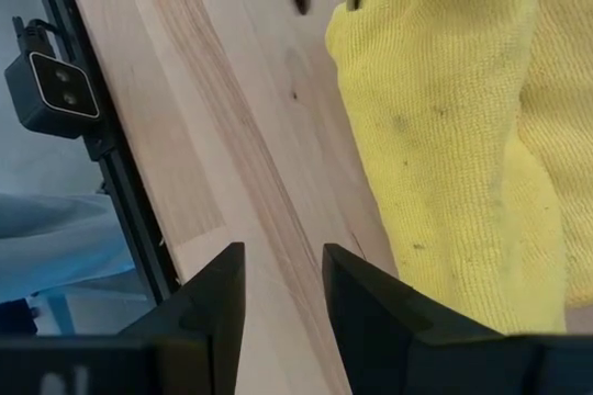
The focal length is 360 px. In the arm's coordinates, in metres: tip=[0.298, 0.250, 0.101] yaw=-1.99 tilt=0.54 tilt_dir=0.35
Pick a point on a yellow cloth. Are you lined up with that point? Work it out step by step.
Yellow cloth: pixel (473, 76)
Going straight down, the gripper lands at: (350, 234)
Error right in the picture ~ 0.055 m
Error up in the picture ~ 0.066 m
Picture right, in the arm's axes = (cos(yaw), sin(yaw)) = (cos(-1.99), sin(-1.99)) = (-0.407, -0.913)
Picture up, in the arm's axes = (-sin(yaw), cos(yaw)) = (0.913, -0.407)
Move = error right * picture right + error up * picture up = 0.055 * (-0.407, -0.913) + 0.066 * (0.913, -0.407) = (0.038, -0.077) m
Goal = tip + move = (0.298, 0.250) + (0.038, -0.077) = (0.336, 0.173) m
Length of the move = sqrt(0.038**2 + (-0.077)**2) = 0.086 m
Lined up (within 0.02 m)? 0.086 >= 0.02, so no
